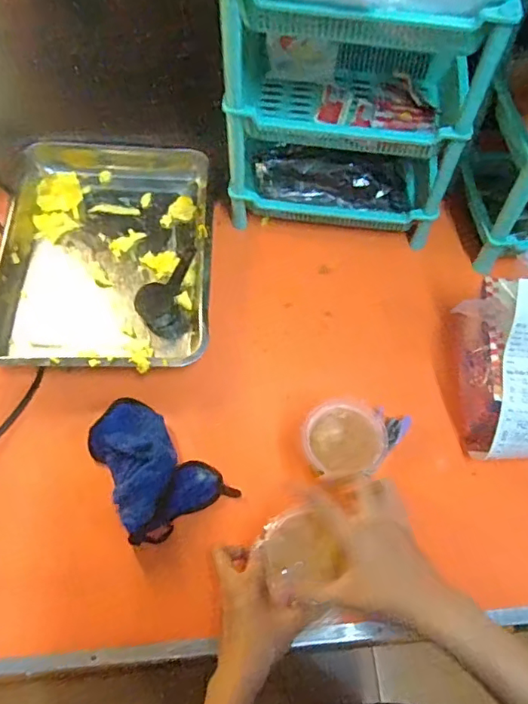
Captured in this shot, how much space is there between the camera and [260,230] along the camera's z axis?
0.804 metres

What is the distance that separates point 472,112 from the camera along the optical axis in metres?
0.639

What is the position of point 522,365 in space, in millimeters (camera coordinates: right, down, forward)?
(286, 16, 577)

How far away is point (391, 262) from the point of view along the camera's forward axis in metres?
0.817

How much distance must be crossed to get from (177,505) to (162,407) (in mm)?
136

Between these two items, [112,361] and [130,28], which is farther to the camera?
[130,28]

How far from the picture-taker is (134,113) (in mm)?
899

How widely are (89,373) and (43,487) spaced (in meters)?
0.147

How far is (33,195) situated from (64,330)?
0.232 m

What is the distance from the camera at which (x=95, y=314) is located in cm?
75.3

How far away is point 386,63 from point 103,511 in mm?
700

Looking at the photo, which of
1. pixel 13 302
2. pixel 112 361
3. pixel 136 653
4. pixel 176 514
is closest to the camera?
pixel 136 653

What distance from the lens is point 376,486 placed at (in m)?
0.471

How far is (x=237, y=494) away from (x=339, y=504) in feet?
0.610

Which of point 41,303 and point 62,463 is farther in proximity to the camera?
point 41,303

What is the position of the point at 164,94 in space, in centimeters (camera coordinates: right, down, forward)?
(-15.2, -39.2, 86.3)

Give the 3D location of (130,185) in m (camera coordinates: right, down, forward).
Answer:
(-0.207, -0.258, 0.871)

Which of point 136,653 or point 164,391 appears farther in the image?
point 164,391

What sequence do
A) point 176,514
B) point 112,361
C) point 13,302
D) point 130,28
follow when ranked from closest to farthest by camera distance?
point 176,514
point 112,361
point 13,302
point 130,28

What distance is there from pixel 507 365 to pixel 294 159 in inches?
17.46

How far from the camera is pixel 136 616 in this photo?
0.623m

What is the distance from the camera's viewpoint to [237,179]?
77.3 centimetres

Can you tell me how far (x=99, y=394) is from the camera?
674 mm
